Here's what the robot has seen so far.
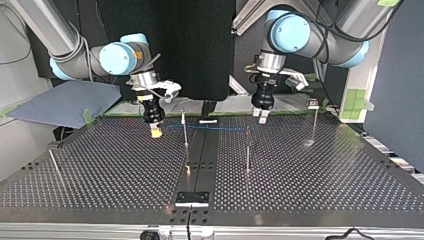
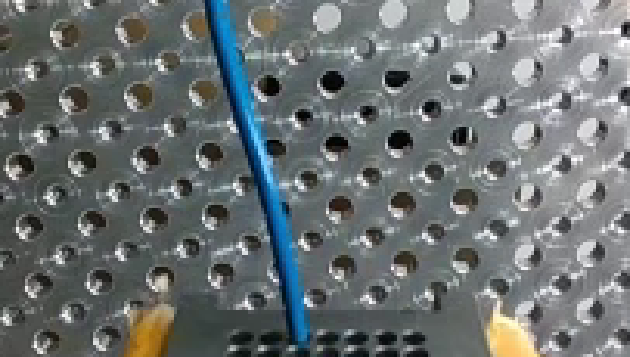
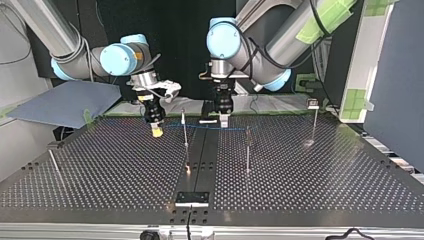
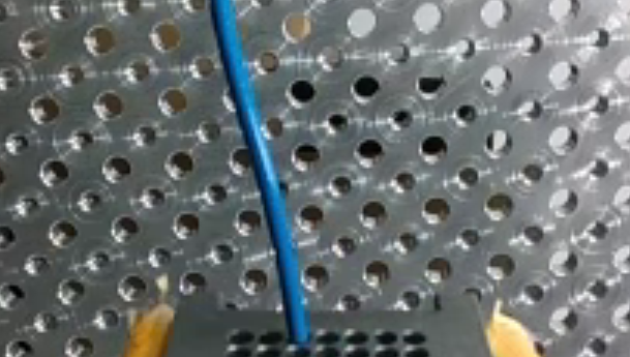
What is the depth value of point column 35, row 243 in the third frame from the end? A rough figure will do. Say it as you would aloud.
thirty centimetres
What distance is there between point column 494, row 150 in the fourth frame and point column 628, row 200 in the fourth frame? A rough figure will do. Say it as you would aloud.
five centimetres
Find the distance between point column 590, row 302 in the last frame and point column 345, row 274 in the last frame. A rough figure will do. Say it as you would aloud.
eight centimetres
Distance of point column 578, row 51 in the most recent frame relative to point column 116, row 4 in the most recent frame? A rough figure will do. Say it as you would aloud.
fourteen centimetres
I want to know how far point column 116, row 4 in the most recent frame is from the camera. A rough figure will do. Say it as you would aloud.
twenty-eight centimetres
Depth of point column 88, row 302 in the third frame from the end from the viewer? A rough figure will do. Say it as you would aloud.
thirty-one centimetres
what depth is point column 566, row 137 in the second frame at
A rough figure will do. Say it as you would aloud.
twenty-nine centimetres
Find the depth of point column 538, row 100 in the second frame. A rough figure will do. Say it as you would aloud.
twenty-nine centimetres
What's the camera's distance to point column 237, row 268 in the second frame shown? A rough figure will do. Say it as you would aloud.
thirty centimetres
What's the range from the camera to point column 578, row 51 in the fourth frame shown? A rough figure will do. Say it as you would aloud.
twenty-eight centimetres
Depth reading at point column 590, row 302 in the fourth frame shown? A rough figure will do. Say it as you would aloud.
thirty centimetres
